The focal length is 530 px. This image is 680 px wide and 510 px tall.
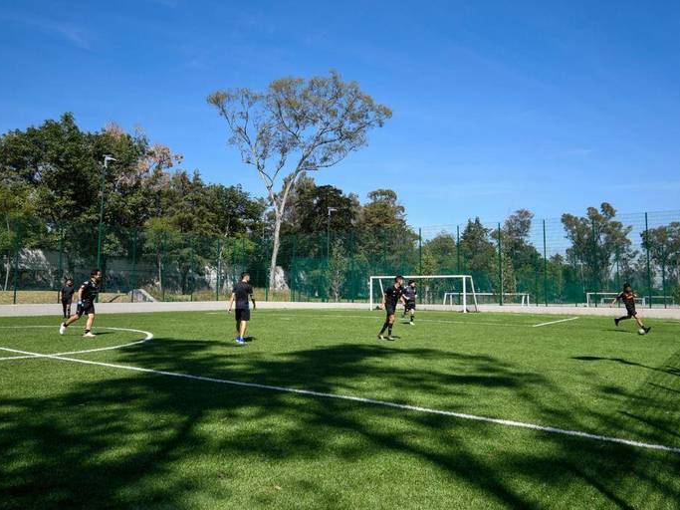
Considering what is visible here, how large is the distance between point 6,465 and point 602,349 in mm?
12846

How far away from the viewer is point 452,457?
486 centimetres

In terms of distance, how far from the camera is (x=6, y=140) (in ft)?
144

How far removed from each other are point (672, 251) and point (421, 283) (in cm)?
1412

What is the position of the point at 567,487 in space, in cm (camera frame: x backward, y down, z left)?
(-421, 184, -180)

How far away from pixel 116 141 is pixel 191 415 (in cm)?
4731

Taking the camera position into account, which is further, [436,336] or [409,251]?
[409,251]

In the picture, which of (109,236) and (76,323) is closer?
(76,323)

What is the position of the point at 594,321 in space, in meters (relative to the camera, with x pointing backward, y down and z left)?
(-23.41, 2.92, -11.20)

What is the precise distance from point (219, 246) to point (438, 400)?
1184 inches

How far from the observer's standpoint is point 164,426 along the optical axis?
5.69 meters

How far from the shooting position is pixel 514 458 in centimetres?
484

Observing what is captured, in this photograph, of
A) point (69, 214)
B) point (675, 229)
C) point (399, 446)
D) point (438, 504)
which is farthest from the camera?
point (69, 214)

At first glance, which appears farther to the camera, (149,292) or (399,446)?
(149,292)

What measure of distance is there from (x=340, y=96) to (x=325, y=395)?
151 ft

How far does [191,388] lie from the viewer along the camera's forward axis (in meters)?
7.81

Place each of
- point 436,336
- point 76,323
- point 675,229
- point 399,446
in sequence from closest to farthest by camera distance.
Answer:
point 399,446 < point 436,336 < point 76,323 < point 675,229

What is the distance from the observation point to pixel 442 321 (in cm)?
2332

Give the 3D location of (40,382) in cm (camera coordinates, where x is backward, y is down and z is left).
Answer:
(-802, 196, 462)

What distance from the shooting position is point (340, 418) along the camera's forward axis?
6158mm

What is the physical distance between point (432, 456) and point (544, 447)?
1.18m

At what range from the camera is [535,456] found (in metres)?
4.90

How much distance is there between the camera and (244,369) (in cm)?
968
